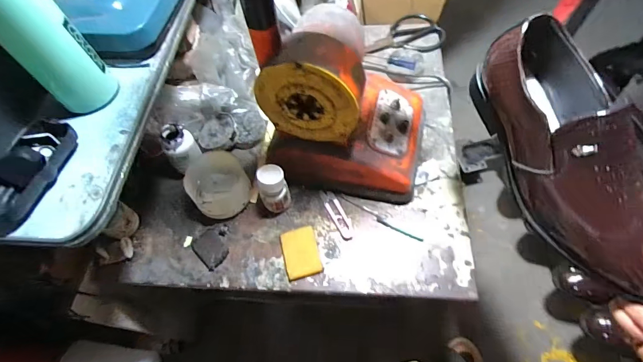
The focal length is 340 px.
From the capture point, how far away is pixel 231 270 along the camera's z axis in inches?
19.45

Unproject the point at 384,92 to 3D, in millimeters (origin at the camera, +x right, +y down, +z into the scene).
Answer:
(98, -138, 528)

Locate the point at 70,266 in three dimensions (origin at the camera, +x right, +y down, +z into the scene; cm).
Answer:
(-34.7, 11.8, 46.7)

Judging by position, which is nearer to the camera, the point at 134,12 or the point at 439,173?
the point at 134,12

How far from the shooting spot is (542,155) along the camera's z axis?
12.25 inches

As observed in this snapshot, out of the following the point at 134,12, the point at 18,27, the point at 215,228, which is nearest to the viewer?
the point at 18,27

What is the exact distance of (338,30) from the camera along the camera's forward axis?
0.424 meters

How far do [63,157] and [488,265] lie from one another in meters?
0.902

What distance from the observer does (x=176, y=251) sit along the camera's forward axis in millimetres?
515

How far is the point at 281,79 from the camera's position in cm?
39.6

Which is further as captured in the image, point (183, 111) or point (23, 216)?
point (183, 111)

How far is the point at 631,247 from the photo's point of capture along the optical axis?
0.952 ft

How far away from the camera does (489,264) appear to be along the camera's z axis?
86.9 centimetres

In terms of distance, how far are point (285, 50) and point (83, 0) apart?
0.850 ft

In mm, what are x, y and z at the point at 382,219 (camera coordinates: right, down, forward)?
(94, 59, 518)

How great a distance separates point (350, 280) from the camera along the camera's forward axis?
0.478m

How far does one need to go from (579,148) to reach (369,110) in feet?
0.907

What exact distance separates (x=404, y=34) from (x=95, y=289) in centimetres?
72.3

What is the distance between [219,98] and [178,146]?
0.112 meters

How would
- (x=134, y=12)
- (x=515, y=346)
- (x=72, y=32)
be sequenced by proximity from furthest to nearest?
(x=515, y=346) > (x=134, y=12) > (x=72, y=32)

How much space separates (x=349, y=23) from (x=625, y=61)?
0.642 metres

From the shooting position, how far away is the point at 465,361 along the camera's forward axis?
0.717m
